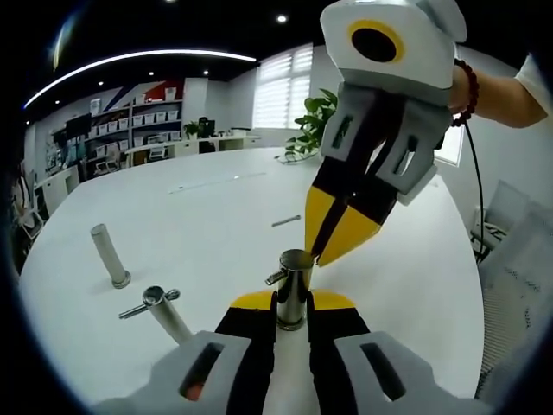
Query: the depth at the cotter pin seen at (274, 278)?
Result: Around 0.098 meters.
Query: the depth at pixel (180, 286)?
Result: Around 0.141 meters.
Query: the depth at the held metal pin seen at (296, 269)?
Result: Around 0.097 meters.
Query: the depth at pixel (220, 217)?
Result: Around 0.274 meters.
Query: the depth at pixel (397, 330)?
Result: Around 0.109 meters.
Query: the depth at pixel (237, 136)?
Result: Around 3.214 meters.
